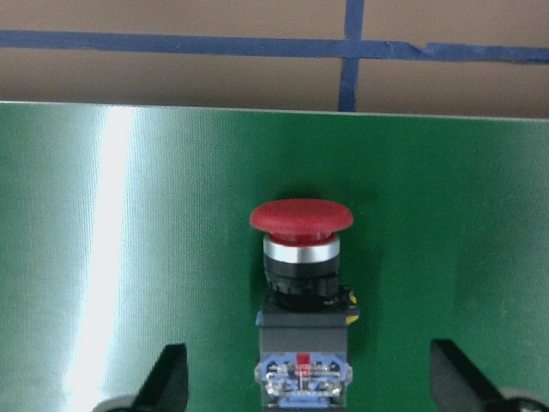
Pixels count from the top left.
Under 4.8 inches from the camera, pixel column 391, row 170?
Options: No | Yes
No

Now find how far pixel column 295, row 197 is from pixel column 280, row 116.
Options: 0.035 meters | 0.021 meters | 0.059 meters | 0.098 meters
0.035 meters

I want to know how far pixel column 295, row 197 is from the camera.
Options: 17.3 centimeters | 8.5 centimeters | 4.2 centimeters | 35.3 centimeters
17.3 centimeters

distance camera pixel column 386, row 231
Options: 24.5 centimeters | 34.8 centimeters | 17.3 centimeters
17.3 centimeters

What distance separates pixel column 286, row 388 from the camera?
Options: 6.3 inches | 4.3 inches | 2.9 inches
6.3 inches

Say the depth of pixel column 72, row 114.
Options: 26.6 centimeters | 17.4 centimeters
17.4 centimeters

